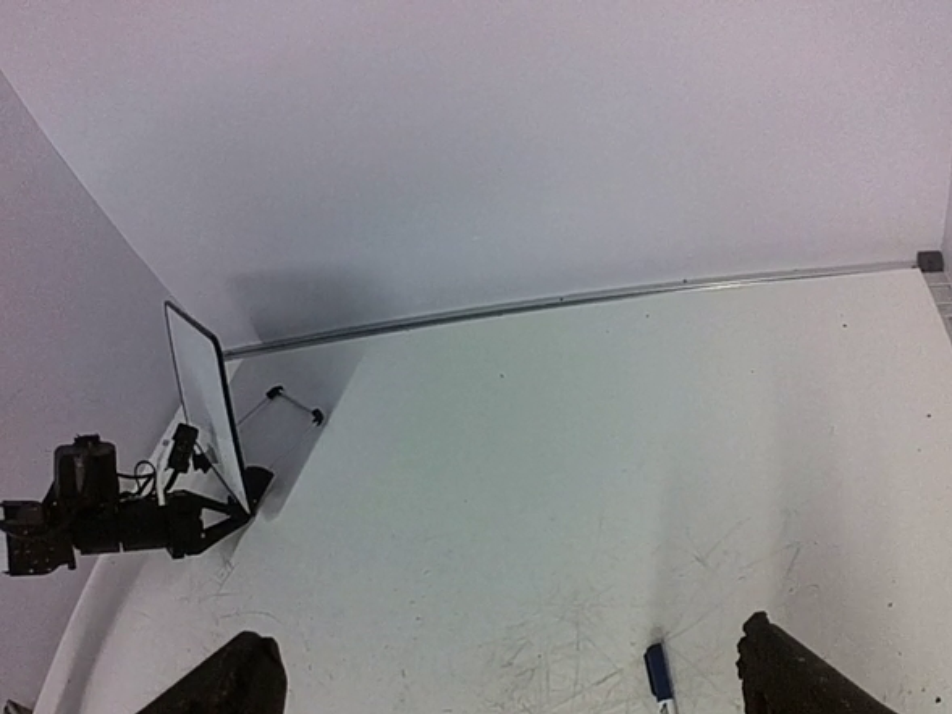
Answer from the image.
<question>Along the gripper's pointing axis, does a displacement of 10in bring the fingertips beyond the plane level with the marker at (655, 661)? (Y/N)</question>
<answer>Y</answer>
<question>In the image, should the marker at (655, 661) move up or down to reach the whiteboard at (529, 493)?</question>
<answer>Up</answer>
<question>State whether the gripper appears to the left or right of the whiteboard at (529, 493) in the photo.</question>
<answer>Left</answer>
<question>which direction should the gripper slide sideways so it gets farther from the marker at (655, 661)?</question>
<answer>Left</answer>
